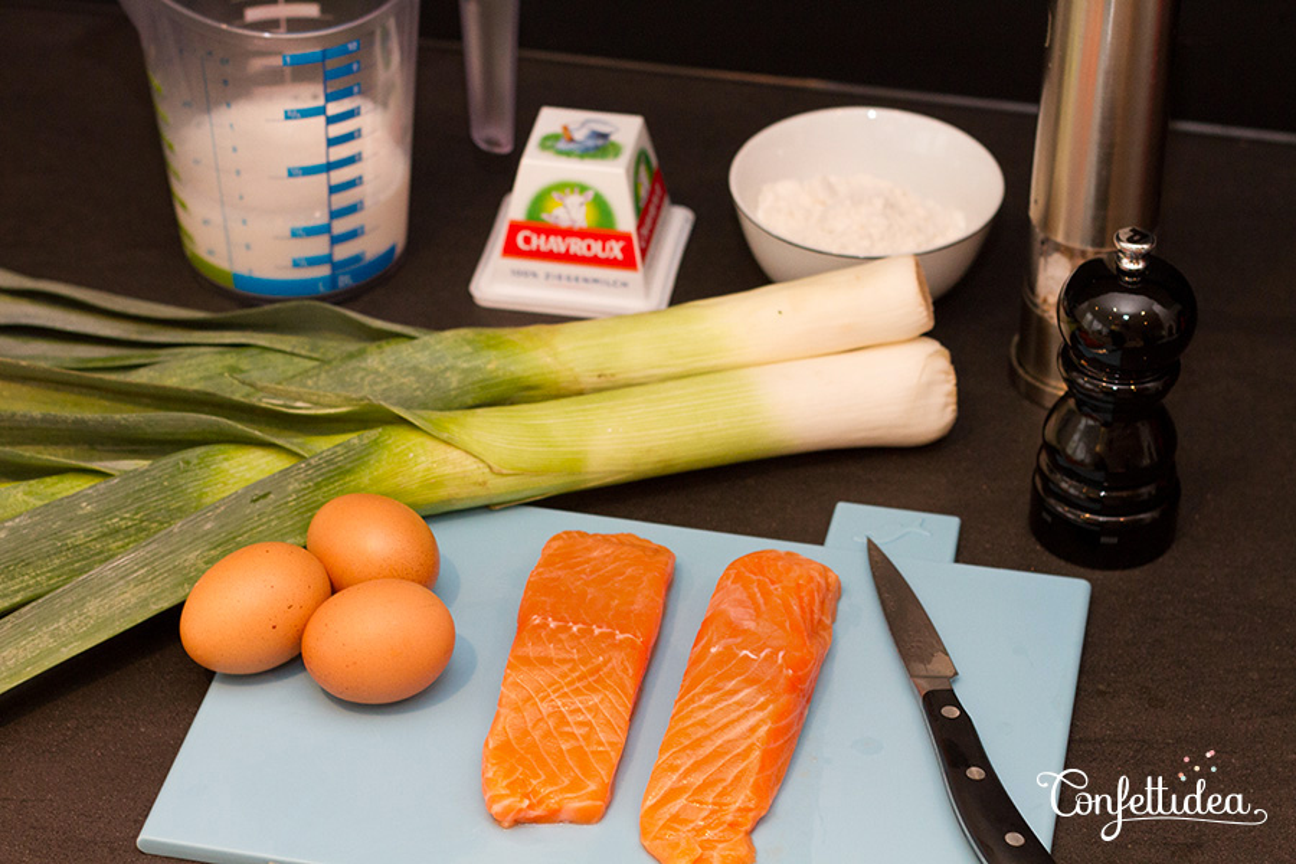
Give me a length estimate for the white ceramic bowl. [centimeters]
The actual length of the white ceramic bowl is close to 12.7 centimeters.
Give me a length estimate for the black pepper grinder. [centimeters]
The actual length of the black pepper grinder is close to 12.9 centimeters.
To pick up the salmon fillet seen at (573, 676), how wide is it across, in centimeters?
The real-world width of the salmon fillet seen at (573, 676) is close to 4.7 centimeters.
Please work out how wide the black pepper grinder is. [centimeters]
For the black pepper grinder, the width is 4.4 centimeters.
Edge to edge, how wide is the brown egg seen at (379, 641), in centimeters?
To fit around the brown egg seen at (379, 641), the fingers should spread 4.3 centimeters.
